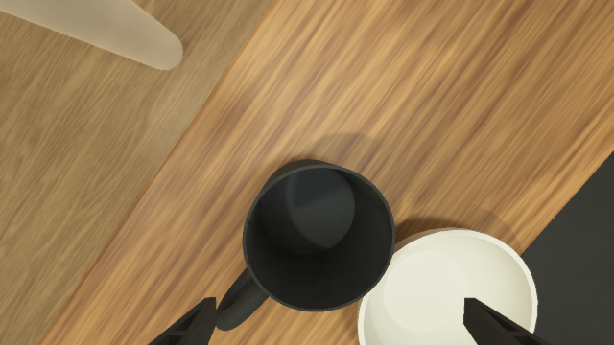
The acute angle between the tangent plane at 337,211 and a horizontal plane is 0 deg.
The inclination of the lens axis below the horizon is 79 deg.
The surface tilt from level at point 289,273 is 85 deg.
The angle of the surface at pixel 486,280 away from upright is 44 deg.
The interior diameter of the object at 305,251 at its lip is 6.8 centimeters.
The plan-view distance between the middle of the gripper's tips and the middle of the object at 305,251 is 0.9 centimeters.
